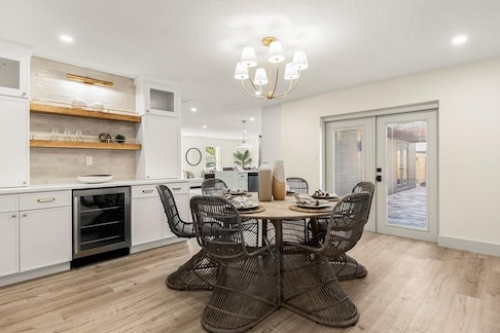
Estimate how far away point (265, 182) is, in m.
2.744
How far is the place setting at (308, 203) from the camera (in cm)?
230.1
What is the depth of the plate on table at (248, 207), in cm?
217.8
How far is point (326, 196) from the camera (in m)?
2.781
